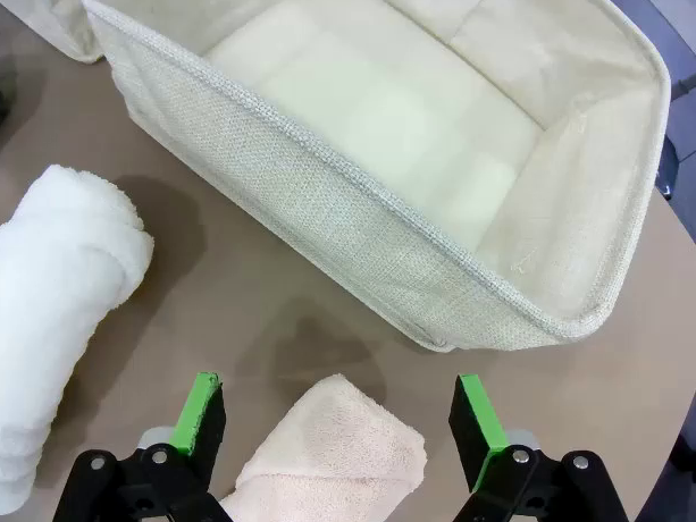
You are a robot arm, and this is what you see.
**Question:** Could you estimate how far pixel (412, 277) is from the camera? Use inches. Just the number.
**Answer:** 6.5

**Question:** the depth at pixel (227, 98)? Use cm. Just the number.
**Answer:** 12.9

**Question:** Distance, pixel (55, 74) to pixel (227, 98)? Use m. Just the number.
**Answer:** 0.220

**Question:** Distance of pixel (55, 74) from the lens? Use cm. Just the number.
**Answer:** 23.0

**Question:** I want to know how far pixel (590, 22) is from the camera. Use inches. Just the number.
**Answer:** 8.0

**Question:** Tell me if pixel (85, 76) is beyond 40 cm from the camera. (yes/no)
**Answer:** No.

